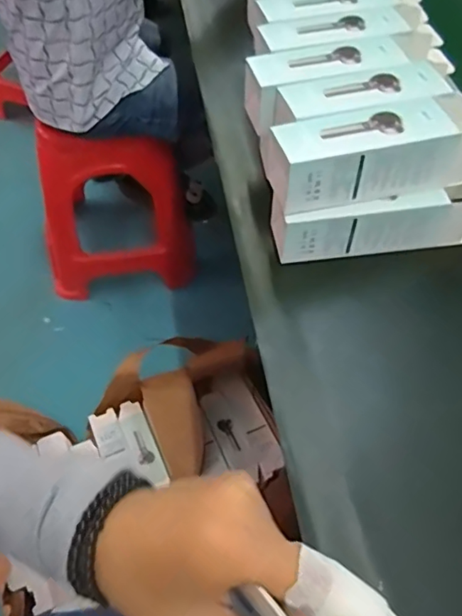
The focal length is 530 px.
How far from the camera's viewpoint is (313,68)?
1.793 ft

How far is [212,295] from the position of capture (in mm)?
1425

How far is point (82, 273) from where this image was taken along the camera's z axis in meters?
1.38

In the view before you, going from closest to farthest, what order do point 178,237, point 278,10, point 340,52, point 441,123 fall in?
point 441,123 < point 340,52 < point 278,10 < point 178,237

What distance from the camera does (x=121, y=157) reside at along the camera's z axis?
45.56 inches

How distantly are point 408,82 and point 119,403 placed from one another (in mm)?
878

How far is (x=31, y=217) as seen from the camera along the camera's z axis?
73.67 inches

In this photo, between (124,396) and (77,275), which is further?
(77,275)

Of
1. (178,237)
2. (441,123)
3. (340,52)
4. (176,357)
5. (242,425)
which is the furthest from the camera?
(178,237)

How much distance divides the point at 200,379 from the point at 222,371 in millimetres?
51

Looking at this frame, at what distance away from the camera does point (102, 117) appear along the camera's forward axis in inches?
39.40

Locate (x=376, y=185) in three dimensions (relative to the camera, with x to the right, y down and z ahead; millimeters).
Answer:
(137, -116, 508)

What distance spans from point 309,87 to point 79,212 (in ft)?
3.84

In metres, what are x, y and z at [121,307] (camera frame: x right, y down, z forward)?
(-0.308, -0.002, 1.454)

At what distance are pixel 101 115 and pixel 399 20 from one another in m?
0.59

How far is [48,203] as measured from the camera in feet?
4.01

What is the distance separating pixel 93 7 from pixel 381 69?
0.57 metres

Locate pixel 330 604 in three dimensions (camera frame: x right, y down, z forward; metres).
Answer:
(0.035, 0.104, 0.187)

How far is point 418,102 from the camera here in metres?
0.51

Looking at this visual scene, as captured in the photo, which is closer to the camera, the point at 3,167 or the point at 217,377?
the point at 217,377

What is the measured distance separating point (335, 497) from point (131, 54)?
0.92m

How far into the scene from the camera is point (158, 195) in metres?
1.23

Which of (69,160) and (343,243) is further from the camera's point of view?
(69,160)
